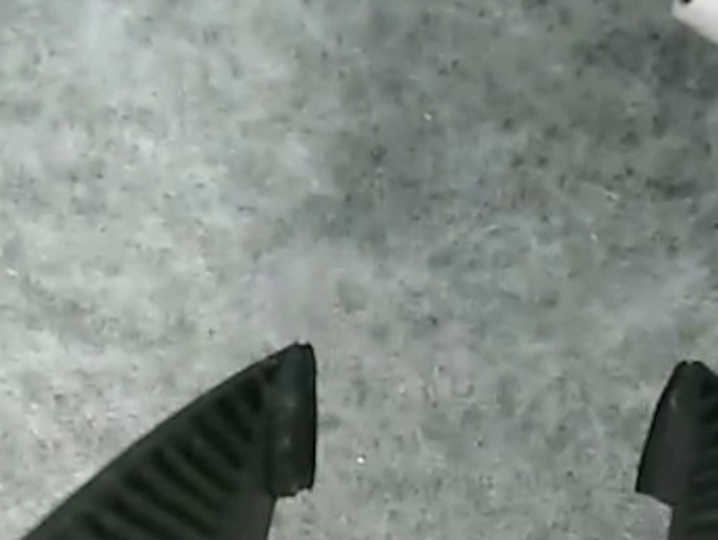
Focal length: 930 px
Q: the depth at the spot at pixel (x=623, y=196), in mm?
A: Roughly 135mm from the viewpoint.
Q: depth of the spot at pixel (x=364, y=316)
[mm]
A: Its depth is about 145mm.
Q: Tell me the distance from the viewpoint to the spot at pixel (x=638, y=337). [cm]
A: It's 14.3cm away.
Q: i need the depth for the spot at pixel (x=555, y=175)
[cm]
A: Somewhere near 13.4cm.
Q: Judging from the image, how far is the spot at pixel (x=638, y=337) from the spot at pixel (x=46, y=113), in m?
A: Roughly 0.094m.
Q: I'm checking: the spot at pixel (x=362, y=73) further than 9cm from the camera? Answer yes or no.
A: yes
